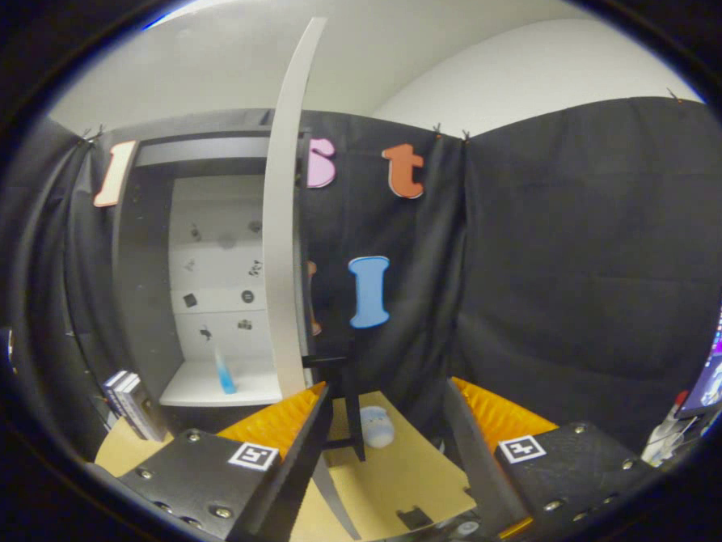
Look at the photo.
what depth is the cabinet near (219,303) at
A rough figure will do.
About 684 millimetres.
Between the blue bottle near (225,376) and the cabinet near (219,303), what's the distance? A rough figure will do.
About 277 millimetres.
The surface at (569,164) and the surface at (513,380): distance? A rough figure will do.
About 720 millimetres.
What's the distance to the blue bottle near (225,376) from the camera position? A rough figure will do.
About 480 millimetres.
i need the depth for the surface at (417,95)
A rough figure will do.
About 1077 millimetres.
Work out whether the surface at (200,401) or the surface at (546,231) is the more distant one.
The surface at (546,231).
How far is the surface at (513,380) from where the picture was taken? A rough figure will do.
About 620 millimetres.
